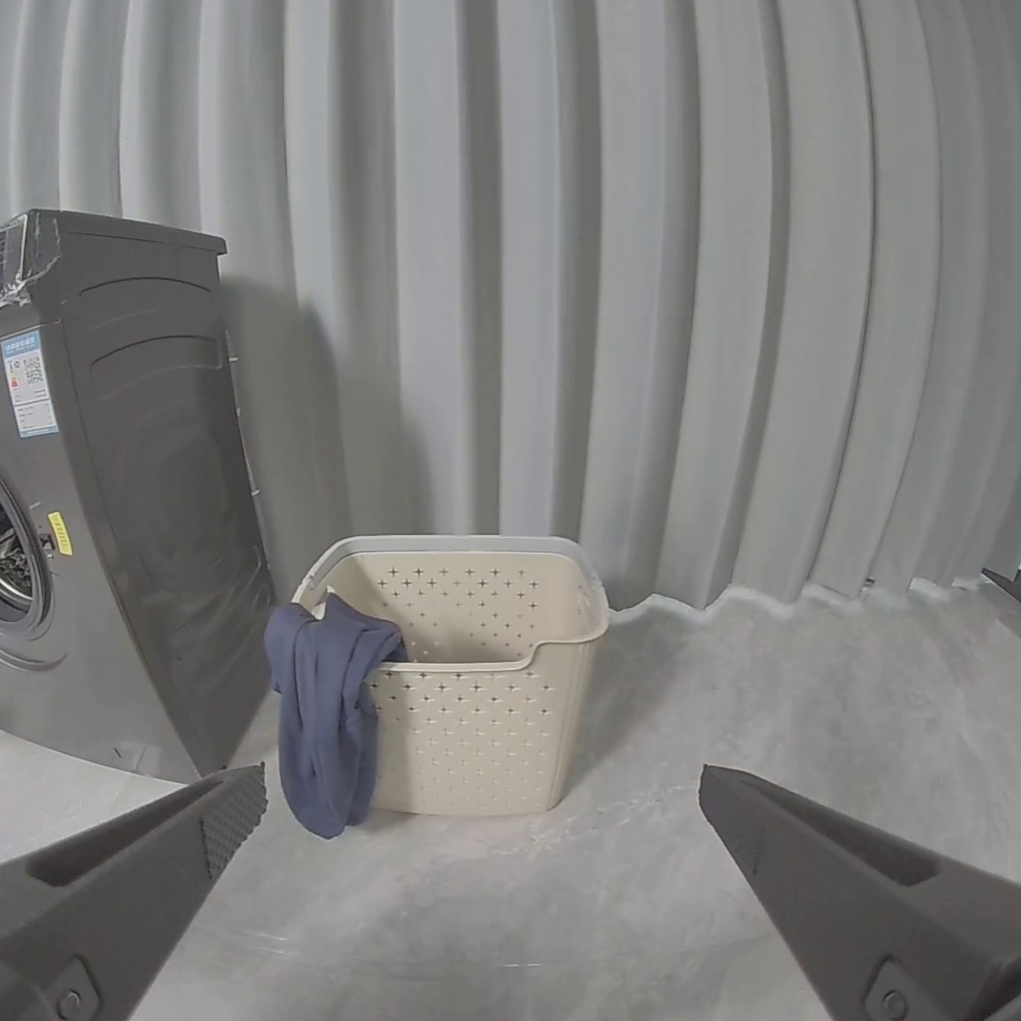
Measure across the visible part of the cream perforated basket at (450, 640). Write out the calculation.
True span ≈ 41.8 cm
Endpoints: (449, 814), (452, 537)
Span in pixels = √((452 - 449)² + (814 - 537)²) = 277 px
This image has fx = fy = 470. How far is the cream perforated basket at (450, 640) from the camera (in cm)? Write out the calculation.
Distance = focal length × true span / span in pixels = 470 × 41.8 / 277 = 70.9 cm
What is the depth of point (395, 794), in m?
0.63
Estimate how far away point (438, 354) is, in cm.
88.6
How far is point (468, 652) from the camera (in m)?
0.80
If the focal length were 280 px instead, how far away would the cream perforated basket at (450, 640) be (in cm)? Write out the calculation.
Distance = focal length × true span / span in pixels = 280 × 41.8 / 277 = 42.3 cm
